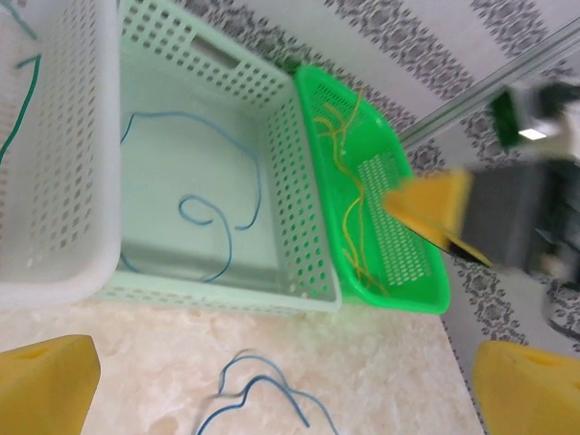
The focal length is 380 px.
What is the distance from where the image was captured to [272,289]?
1.465 ft

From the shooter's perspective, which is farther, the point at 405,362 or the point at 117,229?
the point at 405,362

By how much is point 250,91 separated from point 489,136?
0.526 meters

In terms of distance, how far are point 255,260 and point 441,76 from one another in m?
0.543

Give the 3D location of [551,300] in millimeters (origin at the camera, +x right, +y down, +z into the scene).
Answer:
(467, 147, 675)

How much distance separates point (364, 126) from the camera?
2.274 ft

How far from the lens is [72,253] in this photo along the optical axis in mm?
235

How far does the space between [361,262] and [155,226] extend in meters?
0.343

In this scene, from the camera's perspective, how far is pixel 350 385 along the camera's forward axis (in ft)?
1.553

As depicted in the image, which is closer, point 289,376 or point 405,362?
point 289,376

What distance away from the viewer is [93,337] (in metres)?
0.292

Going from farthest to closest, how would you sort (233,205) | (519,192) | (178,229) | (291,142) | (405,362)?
(405,362) > (291,142) > (233,205) > (178,229) > (519,192)

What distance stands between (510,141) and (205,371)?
314 mm

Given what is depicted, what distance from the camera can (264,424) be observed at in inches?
14.34

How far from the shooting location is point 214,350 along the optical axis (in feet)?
1.186

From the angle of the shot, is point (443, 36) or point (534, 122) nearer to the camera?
point (534, 122)

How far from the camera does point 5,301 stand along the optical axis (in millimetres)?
177

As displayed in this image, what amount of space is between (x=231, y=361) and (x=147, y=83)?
33.2cm

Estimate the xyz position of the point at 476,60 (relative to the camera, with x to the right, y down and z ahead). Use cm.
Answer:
(35.3, -29.5, 71.5)

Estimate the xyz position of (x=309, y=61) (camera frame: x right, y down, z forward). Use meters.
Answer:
(0.032, -0.252, 0.613)

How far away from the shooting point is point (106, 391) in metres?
0.282

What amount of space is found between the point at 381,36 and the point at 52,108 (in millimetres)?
494

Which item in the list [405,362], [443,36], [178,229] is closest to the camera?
[178,229]
